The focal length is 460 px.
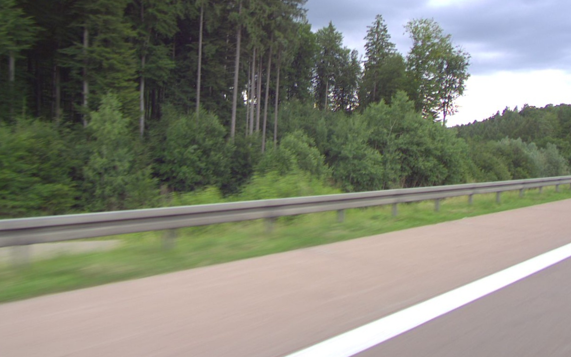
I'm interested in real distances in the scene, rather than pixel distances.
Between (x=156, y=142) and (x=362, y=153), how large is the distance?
80.0 ft

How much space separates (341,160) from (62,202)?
1309 inches

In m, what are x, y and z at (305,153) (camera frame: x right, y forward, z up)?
(2.12, 49.24, 2.55)

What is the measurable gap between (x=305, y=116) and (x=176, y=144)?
117 ft

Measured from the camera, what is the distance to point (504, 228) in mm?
9983

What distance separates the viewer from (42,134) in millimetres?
33495

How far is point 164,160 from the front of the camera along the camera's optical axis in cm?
4494

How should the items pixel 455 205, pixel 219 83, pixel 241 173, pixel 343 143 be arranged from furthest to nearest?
pixel 343 143 → pixel 219 83 → pixel 241 173 → pixel 455 205

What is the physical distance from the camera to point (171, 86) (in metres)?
55.8

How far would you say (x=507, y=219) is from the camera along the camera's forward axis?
11.2m

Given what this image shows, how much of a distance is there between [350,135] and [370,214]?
44.0 m

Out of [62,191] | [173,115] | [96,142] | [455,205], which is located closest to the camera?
[455,205]

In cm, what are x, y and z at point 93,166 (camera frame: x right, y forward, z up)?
(-1501, 3503, 88)

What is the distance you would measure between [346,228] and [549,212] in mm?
6842

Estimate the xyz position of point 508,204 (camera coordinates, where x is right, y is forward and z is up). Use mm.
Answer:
(6453, 14001, -713)

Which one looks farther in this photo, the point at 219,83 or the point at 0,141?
the point at 219,83

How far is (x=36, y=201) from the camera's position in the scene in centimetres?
3223

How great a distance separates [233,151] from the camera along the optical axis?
51281 mm

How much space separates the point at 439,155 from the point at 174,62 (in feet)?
130

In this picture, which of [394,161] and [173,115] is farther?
[394,161]

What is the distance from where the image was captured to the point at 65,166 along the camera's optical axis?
110 feet

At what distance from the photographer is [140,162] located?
131ft

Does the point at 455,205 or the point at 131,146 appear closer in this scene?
the point at 455,205
